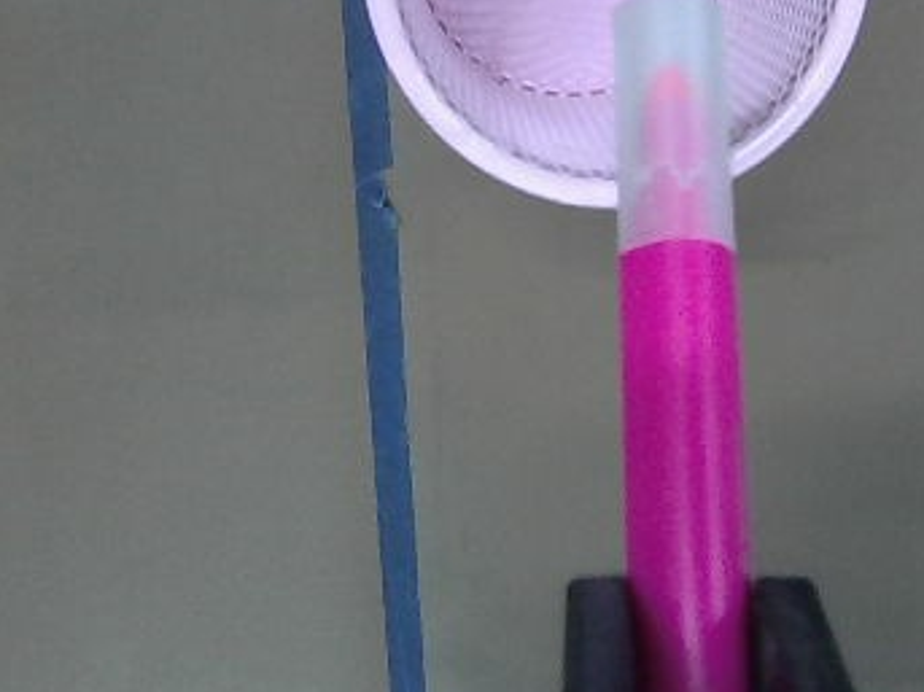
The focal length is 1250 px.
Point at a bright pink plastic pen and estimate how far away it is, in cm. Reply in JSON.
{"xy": [682, 421], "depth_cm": 15.2}
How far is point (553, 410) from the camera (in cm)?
34.1
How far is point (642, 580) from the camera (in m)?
0.148
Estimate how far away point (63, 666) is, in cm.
34.2
